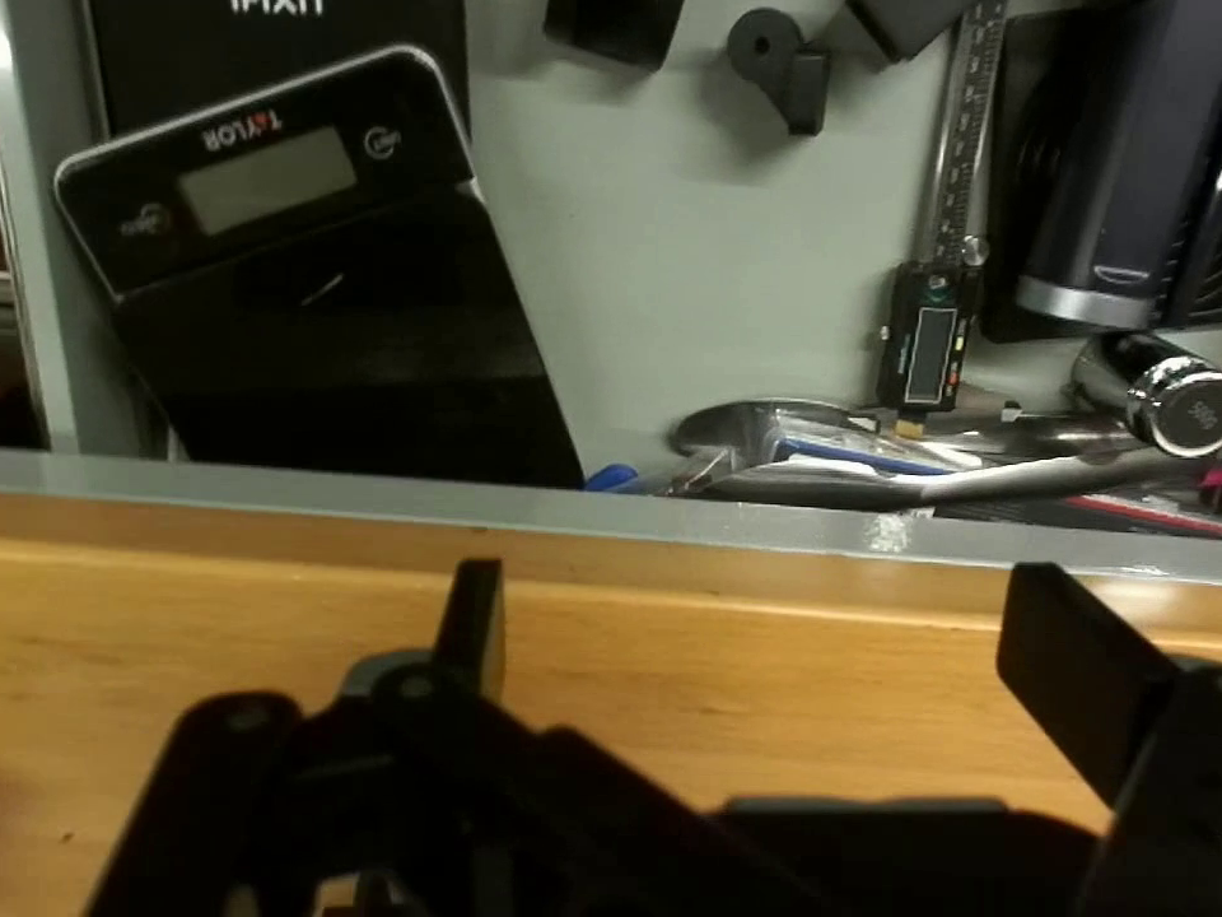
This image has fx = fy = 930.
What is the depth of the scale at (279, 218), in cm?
36.2
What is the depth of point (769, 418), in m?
0.403
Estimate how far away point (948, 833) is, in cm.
9.3
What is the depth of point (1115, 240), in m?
0.331
